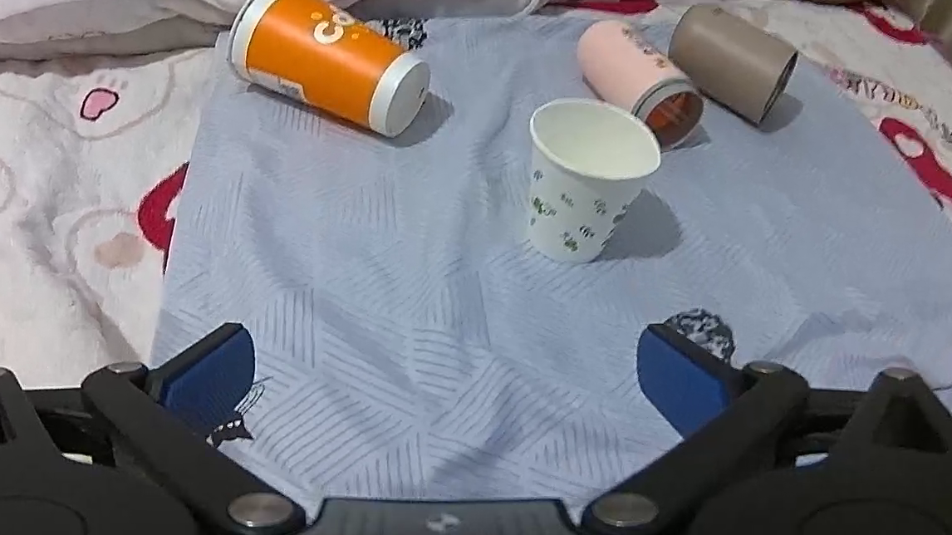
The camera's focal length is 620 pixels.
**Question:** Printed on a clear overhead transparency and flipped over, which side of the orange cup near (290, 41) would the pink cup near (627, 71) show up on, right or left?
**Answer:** Left

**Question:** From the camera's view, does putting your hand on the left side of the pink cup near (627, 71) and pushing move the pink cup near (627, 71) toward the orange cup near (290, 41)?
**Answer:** No

